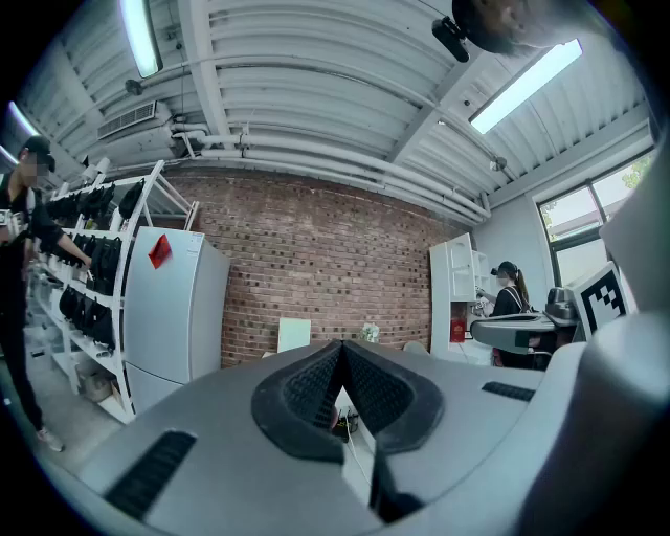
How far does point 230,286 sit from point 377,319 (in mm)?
1395

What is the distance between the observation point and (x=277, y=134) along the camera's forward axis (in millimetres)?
1317

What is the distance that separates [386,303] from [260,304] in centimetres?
121.2

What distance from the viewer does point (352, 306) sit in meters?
1.47

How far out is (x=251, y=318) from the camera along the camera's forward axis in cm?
120.8

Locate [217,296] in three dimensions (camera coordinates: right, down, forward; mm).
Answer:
(-859, 210, 968)

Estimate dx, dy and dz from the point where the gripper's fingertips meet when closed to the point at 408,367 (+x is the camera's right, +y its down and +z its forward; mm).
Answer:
(29, -1, -40)

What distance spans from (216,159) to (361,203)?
159.0 cm

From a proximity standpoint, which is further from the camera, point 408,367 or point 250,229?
point 250,229

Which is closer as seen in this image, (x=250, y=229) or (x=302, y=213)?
(x=250, y=229)

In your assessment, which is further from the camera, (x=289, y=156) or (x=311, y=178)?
(x=311, y=178)

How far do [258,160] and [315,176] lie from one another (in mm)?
613

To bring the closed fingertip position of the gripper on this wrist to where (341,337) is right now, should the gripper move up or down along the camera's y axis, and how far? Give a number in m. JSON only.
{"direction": "down", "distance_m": 0.595}

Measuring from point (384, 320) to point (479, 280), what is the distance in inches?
54.96

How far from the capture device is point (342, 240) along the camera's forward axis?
1.55 meters

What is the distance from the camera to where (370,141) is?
143.0 cm

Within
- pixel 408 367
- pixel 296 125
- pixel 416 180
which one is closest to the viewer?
pixel 408 367

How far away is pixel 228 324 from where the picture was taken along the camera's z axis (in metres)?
1.14

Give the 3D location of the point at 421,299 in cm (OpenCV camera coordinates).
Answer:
(98.7, 37.9, 170.2)

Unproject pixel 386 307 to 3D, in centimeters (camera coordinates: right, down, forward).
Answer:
(51.4, 41.0, 156.3)

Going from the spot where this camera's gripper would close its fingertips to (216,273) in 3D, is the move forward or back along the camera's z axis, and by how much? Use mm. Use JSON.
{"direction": "forward", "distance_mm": 813}

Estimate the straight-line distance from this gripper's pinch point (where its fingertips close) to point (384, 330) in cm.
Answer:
159.6

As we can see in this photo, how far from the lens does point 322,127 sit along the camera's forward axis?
1.28 m

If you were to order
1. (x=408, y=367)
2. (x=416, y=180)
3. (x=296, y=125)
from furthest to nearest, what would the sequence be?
(x=416, y=180), (x=296, y=125), (x=408, y=367)

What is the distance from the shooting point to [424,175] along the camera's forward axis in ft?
5.87

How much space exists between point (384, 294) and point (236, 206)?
171.3cm

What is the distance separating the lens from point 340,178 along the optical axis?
4.965 ft
